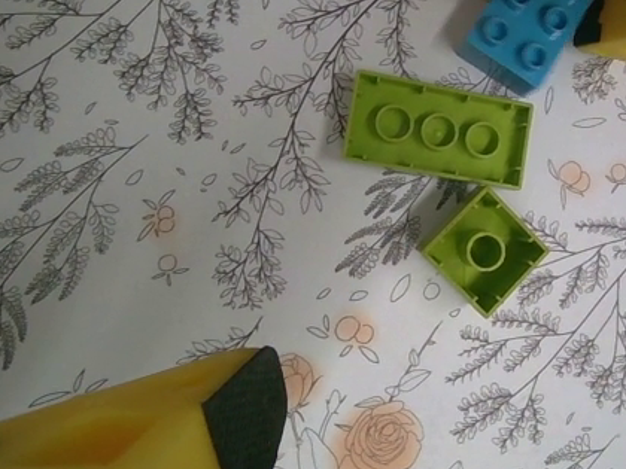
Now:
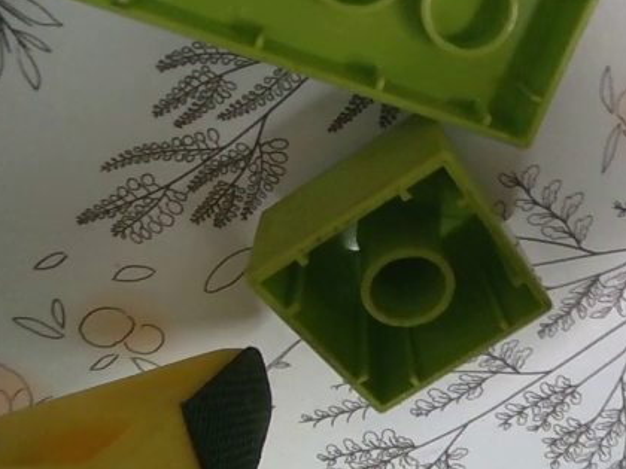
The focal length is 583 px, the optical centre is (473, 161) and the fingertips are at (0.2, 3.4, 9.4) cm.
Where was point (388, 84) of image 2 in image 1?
[459, 173]
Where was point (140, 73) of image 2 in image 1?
[359, 197]
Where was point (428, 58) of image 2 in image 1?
[473, 163]
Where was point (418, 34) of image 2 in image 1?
[467, 154]
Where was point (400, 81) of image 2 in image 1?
[464, 172]
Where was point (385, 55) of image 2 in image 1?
[457, 164]
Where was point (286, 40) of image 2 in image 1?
[420, 163]
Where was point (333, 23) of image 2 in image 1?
[435, 155]
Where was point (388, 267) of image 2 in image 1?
[476, 241]
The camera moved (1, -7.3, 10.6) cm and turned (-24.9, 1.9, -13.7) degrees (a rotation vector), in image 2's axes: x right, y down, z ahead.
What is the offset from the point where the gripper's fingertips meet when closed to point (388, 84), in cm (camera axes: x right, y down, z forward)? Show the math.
In image 1: (459, 173)
Lens distortion: small
Without the rotation = (459, 173) rotated by (24.9, -1.9, 13.7) degrees = (467, -99)
Shift in y = -99 − 84 = -183 px
Pixels from centre = -99 − 161 = -260 px
Depth = (focal length × move down − pixels from centre × move ahead) ÷ shift = (583 × (-7.3) − (-260) × 10.6) ÷ (-183) = (-4255.9 − (-2756)) ÷ (-183) = -1499.9 ÷ (-183) = 8.2 cm
Right of the camera = (x − centre x) × depth ÷ focal length = (388 − 473) × 8.2 ÷ 583 = -1.2 cm
Down from the camera = (y − centre y) × depth ÷ focal length = (84 − 161) × 8.2 ÷ 583 = -1.1 cm
Offset = (right, down, depth) − fingertips = (-1.2, -1.1, 8.2) − (0.2, 3.4, 9.4) = (-1.4, -4.5, -1.2) cm
Between the fingers? no
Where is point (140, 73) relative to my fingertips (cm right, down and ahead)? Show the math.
In image 1: (359, 197)
Lens distortion: small
Without the rotation = (359, 197) rotated by (24.9, -1.9, 13.7) degrees = (355, -100)
Shift in x = 355 − 140 = 215 px
Pixels from centre = 355 − 473 = -118 px
Depth = (focal length × move right − pixels from centre × move ahead) ÷ shift = (583 × 1 − (-118) × 10.6) ÷ 215 = (583 − (-1250.8)) ÷ 215 = 1833.8 ÷ 215 = 8.5 cm
Right of the camera = (x − centre x) × depth ÷ focal length = (140 − 473) × 8.5 ÷ 583 = -4.9 cm
Down from the camera = (y − centre y) × depth ÷ focal length = (73 − 161) × 8.5 ÷ 583 = -1.3 cm
Offset = (right, down, depth) − fingertips = (-4.9, -1.3, 8.5) − (0.2, 3.4, 9.4) = (-5.1, -4.7, -0.9) cm
Between the fingers? no
